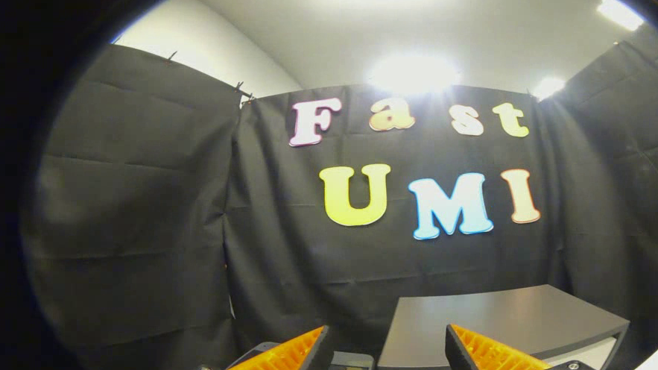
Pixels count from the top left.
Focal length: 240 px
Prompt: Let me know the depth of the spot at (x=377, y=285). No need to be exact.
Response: 91 cm

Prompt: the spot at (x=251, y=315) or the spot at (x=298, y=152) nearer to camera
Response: the spot at (x=251, y=315)

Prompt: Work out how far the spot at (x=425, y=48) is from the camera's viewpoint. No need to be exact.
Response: 202 cm

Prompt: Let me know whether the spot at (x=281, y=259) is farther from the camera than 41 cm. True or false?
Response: true

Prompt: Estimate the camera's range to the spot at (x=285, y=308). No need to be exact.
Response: 91 cm

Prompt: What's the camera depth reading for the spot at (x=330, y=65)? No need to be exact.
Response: 248 cm

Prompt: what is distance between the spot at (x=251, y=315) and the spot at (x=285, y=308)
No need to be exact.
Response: 16 cm

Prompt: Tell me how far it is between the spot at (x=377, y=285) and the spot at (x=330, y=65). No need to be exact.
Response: 258 cm

